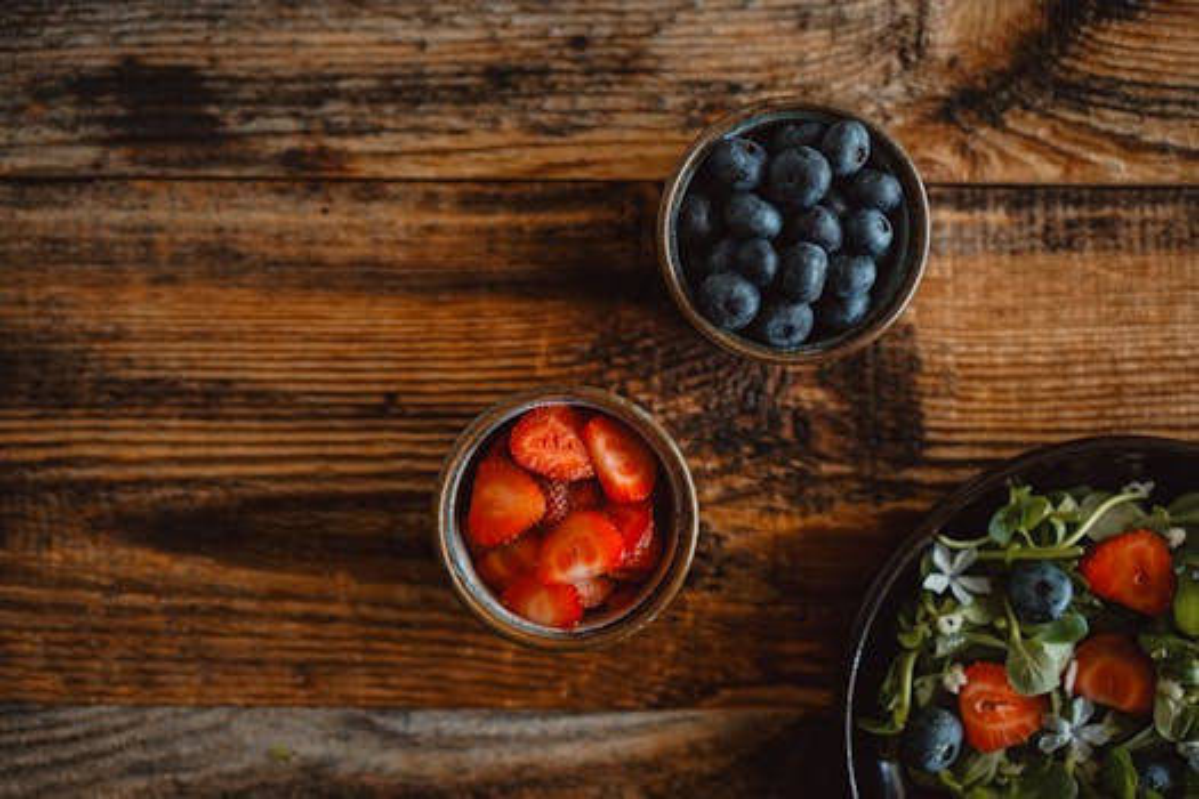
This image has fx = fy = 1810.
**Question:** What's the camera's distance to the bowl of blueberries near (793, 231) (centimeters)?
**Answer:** 51.6 centimetres

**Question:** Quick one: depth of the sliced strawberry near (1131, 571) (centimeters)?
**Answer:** 52.0 centimetres

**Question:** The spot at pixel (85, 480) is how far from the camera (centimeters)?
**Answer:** 56.6 centimetres

